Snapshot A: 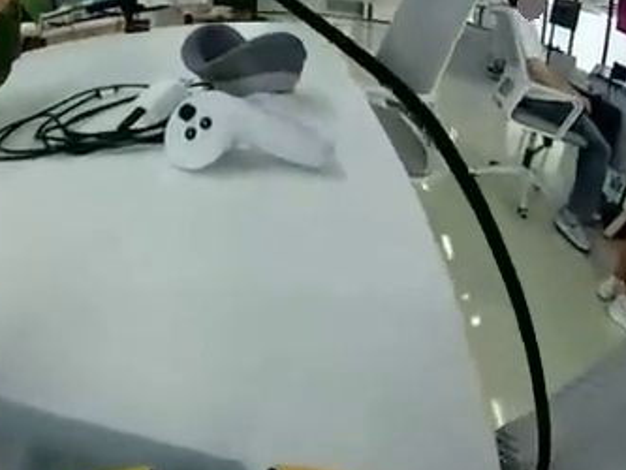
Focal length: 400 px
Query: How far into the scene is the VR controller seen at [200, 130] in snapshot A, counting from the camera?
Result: 0.290 metres
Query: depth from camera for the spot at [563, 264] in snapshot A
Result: 1.707 metres
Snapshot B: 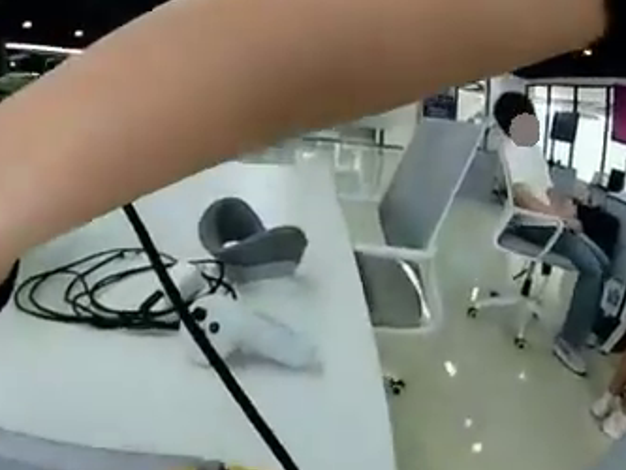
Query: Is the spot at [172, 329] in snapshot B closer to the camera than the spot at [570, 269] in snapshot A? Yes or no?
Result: yes
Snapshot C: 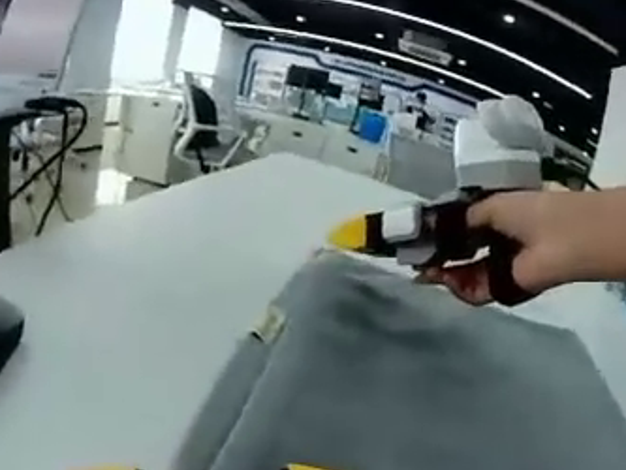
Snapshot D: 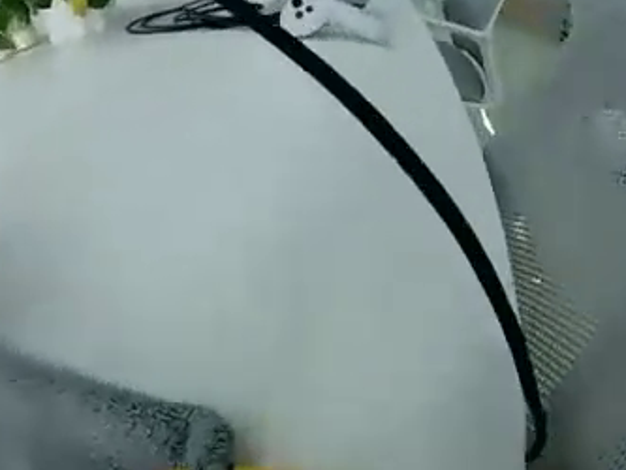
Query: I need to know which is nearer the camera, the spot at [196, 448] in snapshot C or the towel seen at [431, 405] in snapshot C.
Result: the spot at [196, 448] in snapshot C
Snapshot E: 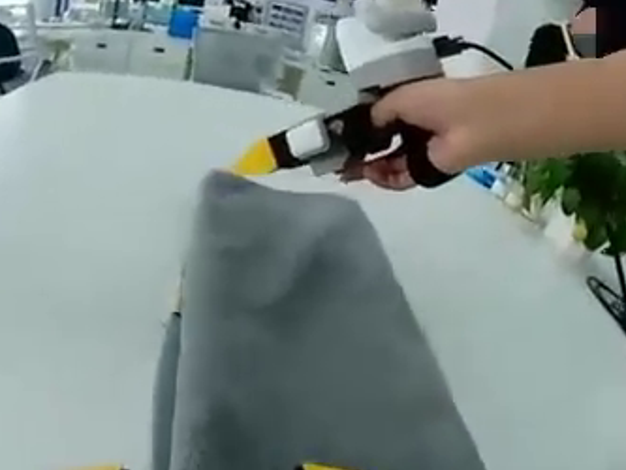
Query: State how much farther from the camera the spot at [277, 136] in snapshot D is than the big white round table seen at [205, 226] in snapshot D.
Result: 0.067 metres
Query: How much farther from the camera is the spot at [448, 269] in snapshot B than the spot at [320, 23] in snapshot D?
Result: 2.458 metres
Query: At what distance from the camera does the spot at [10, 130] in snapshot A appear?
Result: 0.384 metres
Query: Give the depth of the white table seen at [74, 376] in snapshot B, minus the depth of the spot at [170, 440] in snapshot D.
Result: 0.190 metres
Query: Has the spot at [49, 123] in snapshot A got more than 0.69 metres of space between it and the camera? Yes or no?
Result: no
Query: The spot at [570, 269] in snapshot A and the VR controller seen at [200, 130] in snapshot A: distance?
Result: 1.978 metres
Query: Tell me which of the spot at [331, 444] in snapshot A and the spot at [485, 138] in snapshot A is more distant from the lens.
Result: the spot at [485, 138] in snapshot A
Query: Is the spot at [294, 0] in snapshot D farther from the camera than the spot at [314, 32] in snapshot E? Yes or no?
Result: no
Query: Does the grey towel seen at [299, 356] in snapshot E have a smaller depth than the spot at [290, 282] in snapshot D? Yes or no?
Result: no
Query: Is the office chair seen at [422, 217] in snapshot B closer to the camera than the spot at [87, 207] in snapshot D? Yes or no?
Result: no
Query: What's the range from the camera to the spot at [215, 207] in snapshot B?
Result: 0.579 metres
